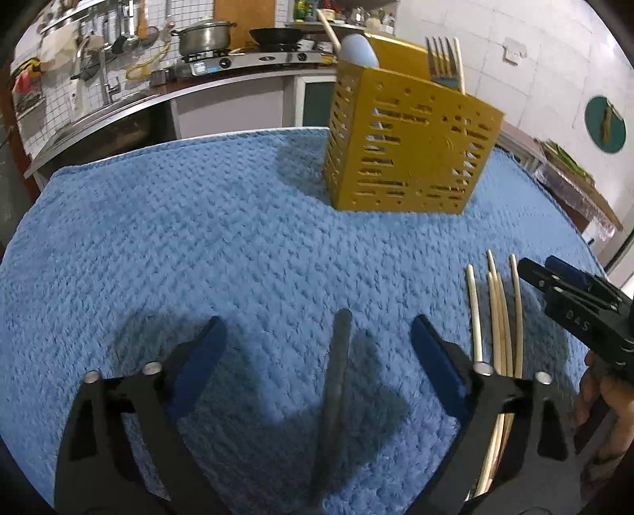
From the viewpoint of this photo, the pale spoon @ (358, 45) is 15.3 cm away.
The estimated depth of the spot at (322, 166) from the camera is 27.1 cm.
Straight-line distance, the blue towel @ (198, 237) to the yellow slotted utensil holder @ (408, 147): 18.6 cm.
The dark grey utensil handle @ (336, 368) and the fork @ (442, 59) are 25.6 cm apart.
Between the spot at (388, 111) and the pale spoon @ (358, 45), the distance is 7.7 cm.
